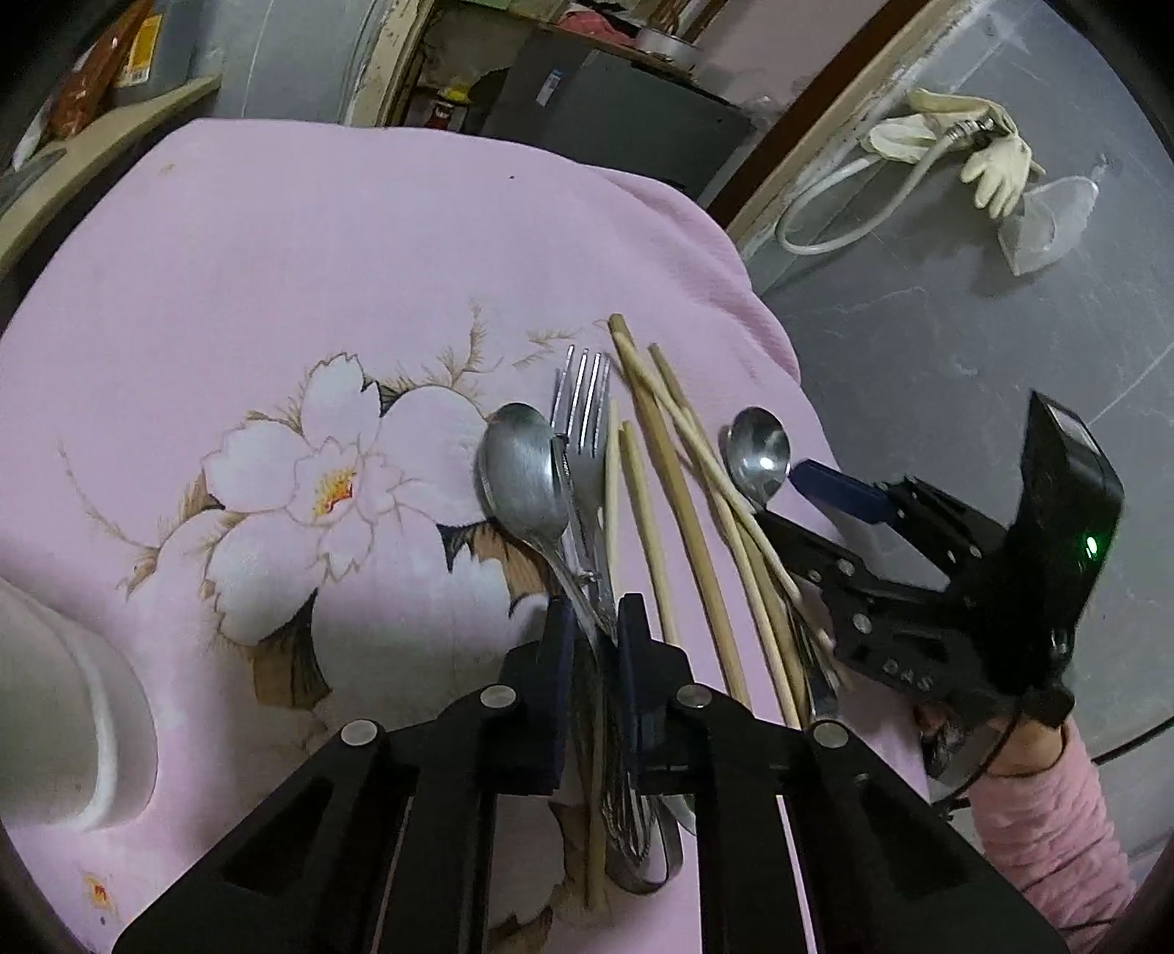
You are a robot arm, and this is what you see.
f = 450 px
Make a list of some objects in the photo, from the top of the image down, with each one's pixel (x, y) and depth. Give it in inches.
1. wooden chopstick: [635, 368], 7.9 in
2. wooden chopstick: [646, 389], 7.8 in
3. wooden chopstick: [613, 463], 6.8 in
4. wooden chopstick: [640, 496], 6.7 in
5. wooden chopstick: [785, 637], 6.6 in
6. wooden chopstick: [771, 643], 6.4 in
7. wooden chopstick: [596, 853], 3.8 in

